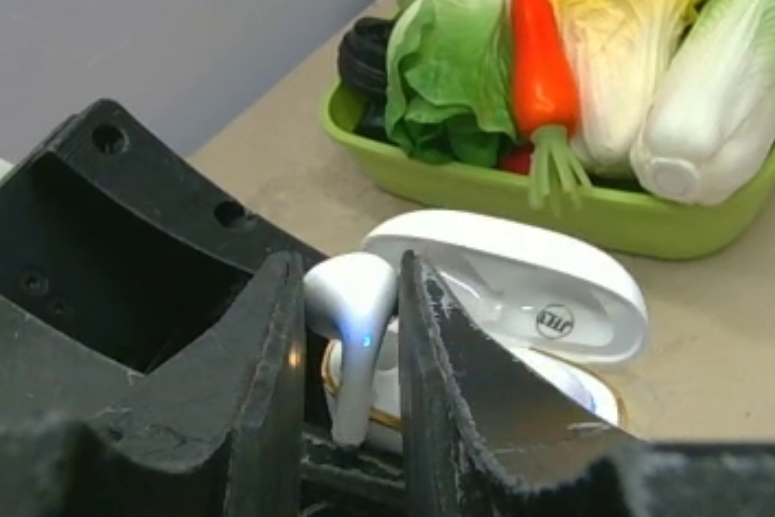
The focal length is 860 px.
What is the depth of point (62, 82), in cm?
75.9
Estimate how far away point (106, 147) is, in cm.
19.1
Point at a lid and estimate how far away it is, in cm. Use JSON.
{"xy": [535, 288], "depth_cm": 15.0}
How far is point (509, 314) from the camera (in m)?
0.154
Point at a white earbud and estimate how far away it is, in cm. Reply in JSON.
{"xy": [351, 290], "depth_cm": 14.0}
